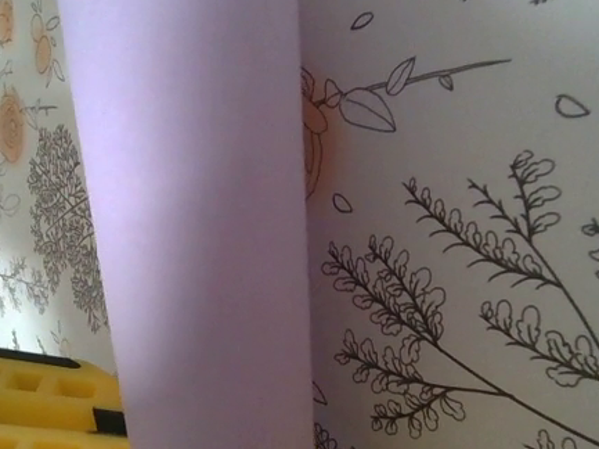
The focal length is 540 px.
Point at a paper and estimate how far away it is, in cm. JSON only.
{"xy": [181, 29], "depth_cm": 5.3}
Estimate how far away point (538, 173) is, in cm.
7.1
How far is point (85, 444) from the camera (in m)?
0.11
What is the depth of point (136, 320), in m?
0.06
